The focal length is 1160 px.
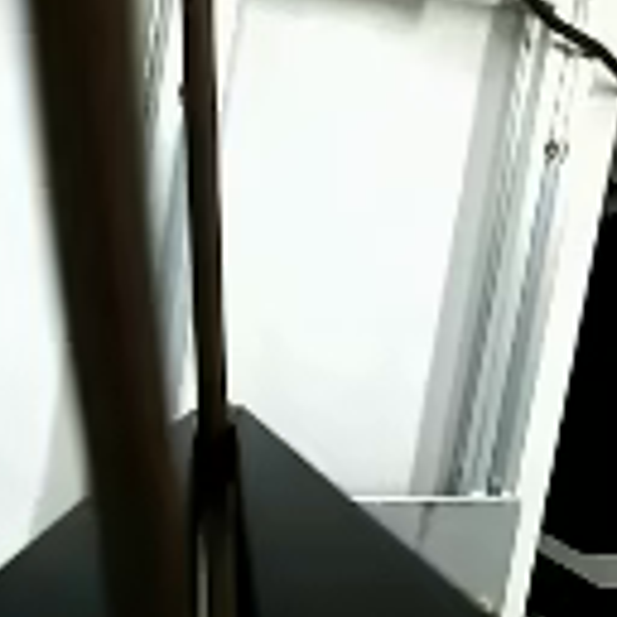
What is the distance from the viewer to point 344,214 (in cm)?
36.3

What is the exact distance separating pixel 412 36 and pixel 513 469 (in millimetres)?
146

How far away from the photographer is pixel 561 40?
1.259 ft

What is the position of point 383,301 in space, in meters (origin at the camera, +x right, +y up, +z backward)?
(0.024, 0.002, -0.377)

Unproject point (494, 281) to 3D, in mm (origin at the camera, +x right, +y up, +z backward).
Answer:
(61, 9, -390)

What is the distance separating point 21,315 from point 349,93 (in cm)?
12.1

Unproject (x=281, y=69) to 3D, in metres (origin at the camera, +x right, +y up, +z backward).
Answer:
(-0.008, 0.070, -0.341)

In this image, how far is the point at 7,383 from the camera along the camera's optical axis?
12.57 inches

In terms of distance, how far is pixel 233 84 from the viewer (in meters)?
0.333

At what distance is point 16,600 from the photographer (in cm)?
7.1

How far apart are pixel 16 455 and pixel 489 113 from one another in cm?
18.6

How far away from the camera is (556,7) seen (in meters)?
0.379

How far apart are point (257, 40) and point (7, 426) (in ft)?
0.434

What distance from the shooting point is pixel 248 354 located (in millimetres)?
356

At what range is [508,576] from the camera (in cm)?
39.9

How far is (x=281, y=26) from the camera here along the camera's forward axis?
13.32 inches

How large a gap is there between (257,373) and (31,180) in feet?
0.310

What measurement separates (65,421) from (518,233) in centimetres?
16.1
